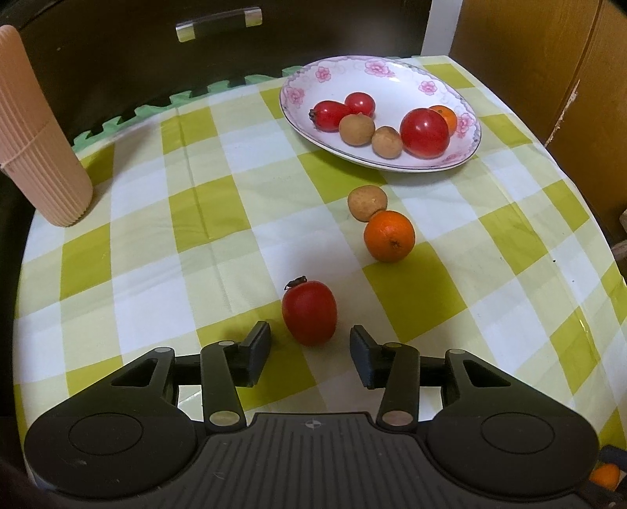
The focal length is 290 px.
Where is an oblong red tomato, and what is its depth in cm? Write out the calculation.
Location: (309, 312)
Edges: (283, 317), (336, 304)
Size in the image = sqrt((336 - 283)**2 + (317 - 304)**2) = 55 px
Actual size ~ 2.8 cm
Depth = focal length * actual size / size in the image = 290 * 2.8 / 55 = 14.8 cm
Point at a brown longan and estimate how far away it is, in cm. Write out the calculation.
Location: (367, 203)
Edges: (350, 212), (383, 190)
Size in the image = sqrt((383 - 350)**2 + (212 - 190)**2) = 40 px
Actual size ~ 2.8 cm
Depth = focal length * actual size / size in the image = 290 * 2.8 / 40 = 20.3 cm
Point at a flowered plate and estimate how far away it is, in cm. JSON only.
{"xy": [396, 74], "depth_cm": 26.7}
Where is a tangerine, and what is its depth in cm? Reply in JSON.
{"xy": [388, 235], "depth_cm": 17.4}
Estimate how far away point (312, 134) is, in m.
0.220
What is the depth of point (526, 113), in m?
0.550
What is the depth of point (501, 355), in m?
0.164
